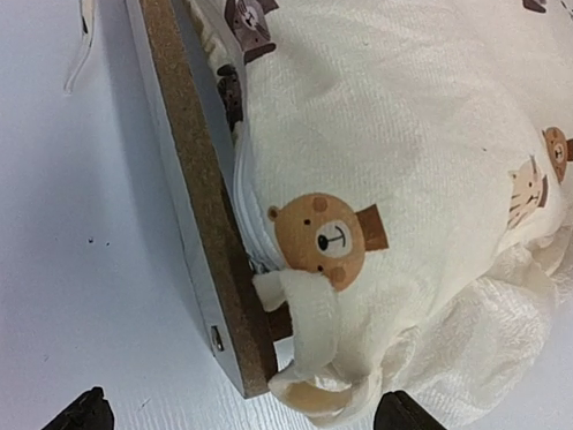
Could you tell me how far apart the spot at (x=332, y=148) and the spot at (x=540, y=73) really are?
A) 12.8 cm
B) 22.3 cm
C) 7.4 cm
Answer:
A
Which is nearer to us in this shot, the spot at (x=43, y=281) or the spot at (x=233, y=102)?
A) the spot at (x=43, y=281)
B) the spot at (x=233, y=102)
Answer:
B
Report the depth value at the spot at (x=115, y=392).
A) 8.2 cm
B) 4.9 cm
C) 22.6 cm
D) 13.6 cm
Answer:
C
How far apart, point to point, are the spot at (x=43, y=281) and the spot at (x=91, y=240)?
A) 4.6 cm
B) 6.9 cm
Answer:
A
